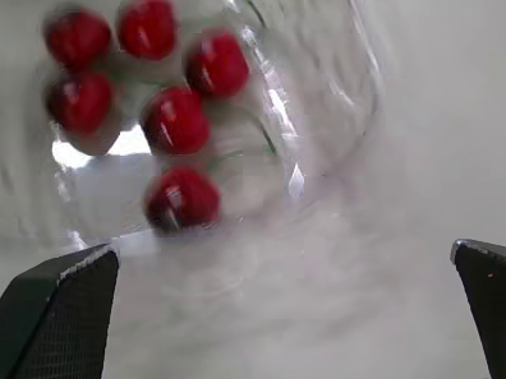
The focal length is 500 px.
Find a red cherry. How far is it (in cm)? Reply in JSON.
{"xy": [147, 24], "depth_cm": 23.8}
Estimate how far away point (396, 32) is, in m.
0.264
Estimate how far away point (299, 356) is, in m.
0.221
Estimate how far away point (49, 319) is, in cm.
6.8
